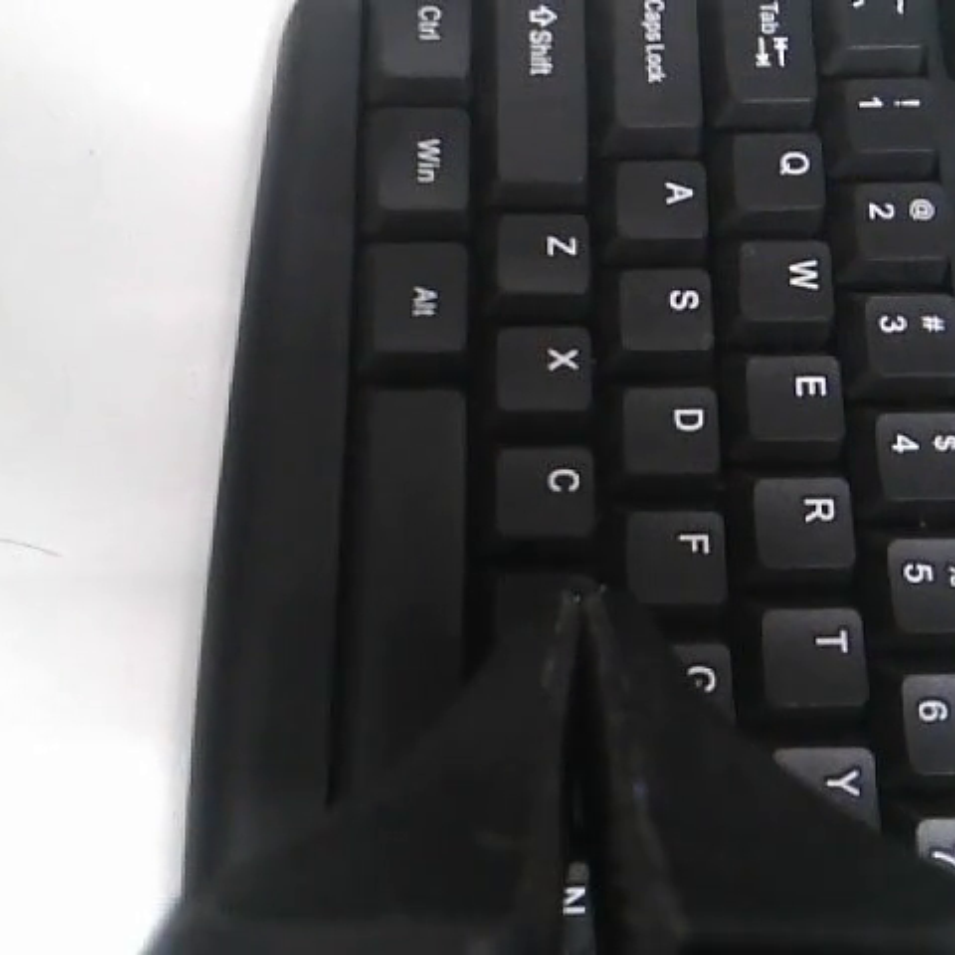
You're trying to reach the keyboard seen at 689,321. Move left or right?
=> right
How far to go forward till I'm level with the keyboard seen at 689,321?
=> ~51mm
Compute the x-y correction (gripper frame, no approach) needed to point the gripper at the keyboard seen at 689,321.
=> right by 18mm, then up by 37mm
